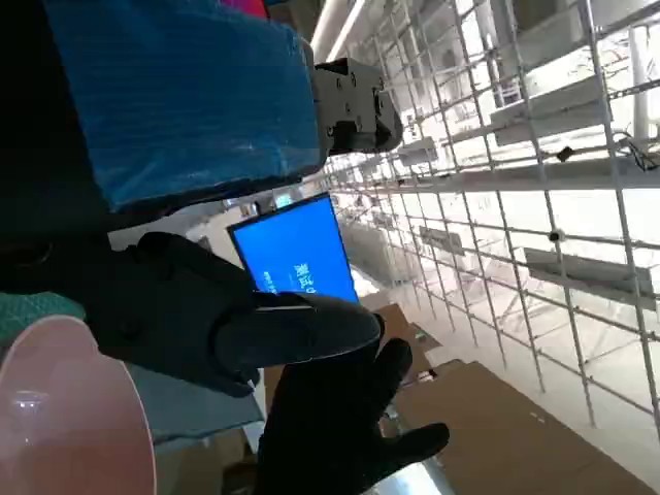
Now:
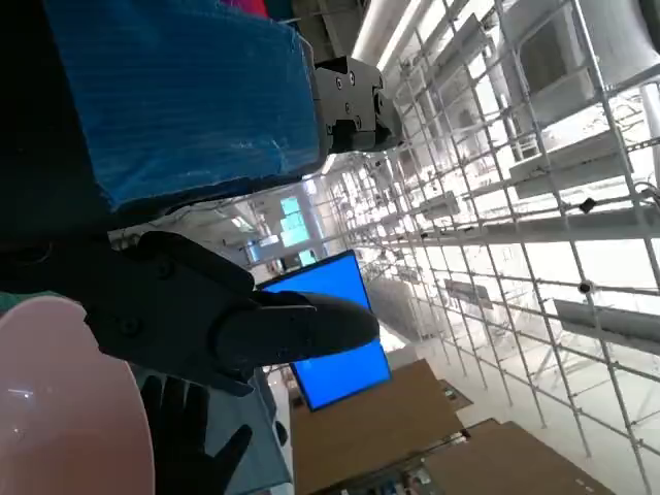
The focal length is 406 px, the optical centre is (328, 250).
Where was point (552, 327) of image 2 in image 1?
[520, 274]
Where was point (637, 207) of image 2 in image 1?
[613, 157]
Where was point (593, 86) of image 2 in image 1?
[582, 27]
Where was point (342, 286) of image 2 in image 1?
[318, 230]
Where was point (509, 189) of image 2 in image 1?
[489, 135]
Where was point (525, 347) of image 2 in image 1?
[493, 292]
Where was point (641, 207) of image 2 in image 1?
[617, 158]
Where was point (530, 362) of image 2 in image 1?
[497, 307]
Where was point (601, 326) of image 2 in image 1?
[566, 273]
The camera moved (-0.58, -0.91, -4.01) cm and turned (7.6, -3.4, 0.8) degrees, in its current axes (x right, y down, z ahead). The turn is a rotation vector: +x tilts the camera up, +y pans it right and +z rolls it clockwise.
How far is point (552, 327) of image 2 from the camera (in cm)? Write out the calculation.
Same point in image 1: (520, 274)
Lens distortion: small
With the camera's turn undone = (520, 274) rotated by (-7.6, 3.4, -0.8) degrees = (555, 327)
Shift in x = 555 - 552 = 3 px, too small to triangulate
Estimated depth: about 371.9 cm
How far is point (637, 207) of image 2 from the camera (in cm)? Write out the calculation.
Same point in image 1: (613, 157)
Lens distortion: small
With the camera's turn undone = (613, 157) rotated by (-7.6, 3.4, -0.8) degrees = (643, 205)
Shift in x = 643 - 637 = 6 px, too small to triangulate
Estimated depth: about 245.3 cm
